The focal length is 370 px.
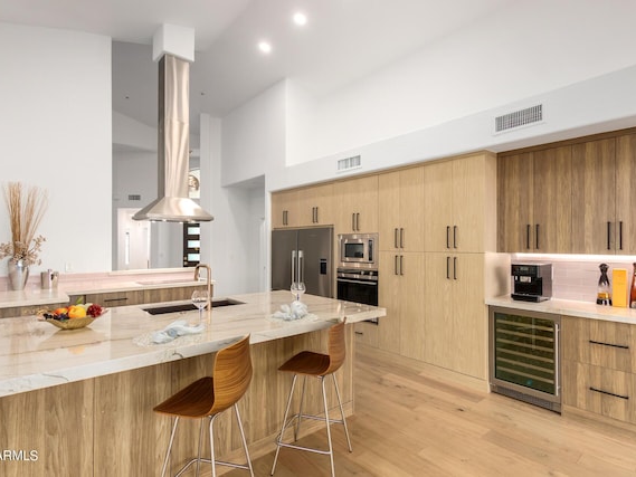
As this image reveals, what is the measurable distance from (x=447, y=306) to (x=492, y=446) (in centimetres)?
142

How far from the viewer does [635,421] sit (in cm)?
265

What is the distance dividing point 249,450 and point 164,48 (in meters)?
4.44

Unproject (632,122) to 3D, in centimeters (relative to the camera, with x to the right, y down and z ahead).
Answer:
(227, -84, 268)

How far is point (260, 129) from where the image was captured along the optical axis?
6.20m

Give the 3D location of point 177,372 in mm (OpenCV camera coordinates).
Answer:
(-783, 746, 2067)

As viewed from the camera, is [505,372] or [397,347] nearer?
[505,372]

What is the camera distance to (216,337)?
1.91 meters

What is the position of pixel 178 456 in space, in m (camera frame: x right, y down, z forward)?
(-0.77, 1.21, 2.06)

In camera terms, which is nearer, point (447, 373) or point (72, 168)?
point (447, 373)

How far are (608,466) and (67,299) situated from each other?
439 cm

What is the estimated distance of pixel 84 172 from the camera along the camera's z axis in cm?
453

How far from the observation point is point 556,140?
309 centimetres

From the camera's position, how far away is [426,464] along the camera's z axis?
2317mm

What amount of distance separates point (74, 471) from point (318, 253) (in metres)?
3.72

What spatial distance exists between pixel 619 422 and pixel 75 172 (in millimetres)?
5834

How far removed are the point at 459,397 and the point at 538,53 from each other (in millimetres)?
3293

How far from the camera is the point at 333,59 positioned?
4.91 meters

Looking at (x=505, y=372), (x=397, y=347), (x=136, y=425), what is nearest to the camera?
(x=136, y=425)

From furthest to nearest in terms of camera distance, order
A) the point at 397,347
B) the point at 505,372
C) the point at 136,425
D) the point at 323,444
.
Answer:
the point at 397,347 → the point at 505,372 → the point at 323,444 → the point at 136,425

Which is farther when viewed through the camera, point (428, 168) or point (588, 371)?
point (428, 168)

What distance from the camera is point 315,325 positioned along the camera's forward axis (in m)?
2.37

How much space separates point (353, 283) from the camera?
15.5 feet
